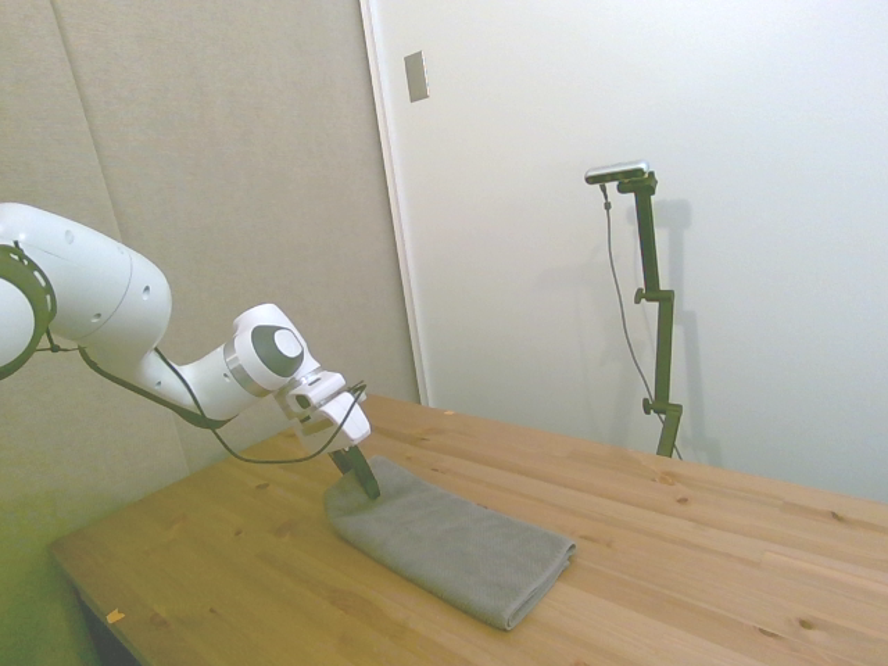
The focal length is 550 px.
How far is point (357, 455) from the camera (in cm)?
85.5
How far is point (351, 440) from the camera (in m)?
0.794
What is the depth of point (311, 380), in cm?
83.9
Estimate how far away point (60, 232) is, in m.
0.490
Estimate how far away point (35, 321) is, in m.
0.418
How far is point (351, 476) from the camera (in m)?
0.890
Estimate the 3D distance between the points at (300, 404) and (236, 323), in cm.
15.7
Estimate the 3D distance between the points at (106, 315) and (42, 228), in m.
0.093
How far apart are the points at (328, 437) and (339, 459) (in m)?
0.057
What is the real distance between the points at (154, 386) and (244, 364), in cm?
11.0
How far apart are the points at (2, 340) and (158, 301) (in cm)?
18.6
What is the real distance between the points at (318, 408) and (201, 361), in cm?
17.4
